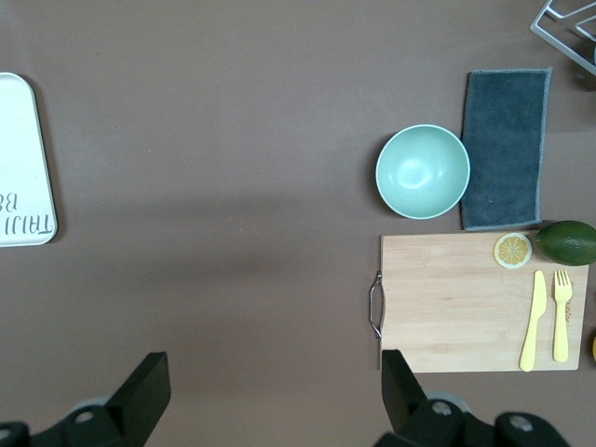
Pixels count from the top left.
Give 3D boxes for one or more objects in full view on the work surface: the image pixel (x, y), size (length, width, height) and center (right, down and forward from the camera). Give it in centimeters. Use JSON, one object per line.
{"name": "mint green bowl", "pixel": [423, 171], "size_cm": [13.1, 12.6, 4.3], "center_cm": [18.2, -7.6, 53.5]}

